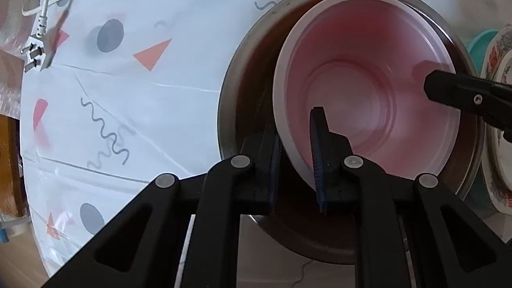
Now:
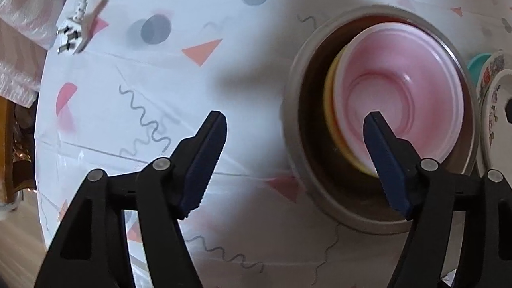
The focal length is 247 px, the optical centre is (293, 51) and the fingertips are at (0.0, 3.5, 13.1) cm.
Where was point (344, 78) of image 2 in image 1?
[290, 70]
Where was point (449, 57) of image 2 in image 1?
[438, 33]
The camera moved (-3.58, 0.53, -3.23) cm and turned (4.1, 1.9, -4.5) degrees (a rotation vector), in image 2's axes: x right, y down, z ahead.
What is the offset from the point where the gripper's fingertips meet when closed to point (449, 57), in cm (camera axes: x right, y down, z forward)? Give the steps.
Same point in image 1: (438, 33)
Lens distortion: too large to triangulate
Depth ≈ 17.5 cm
Right of the camera ≈ 12.9 cm
Down from the camera ≈ 0.5 cm
Offset = (right, down, depth) - fingertips = (12.9, 0.5, 17.5) - (0.0, 3.5, 13.1) = (12.9, -3.0, 4.4) cm
Would the fingertips close on that exact spot? no
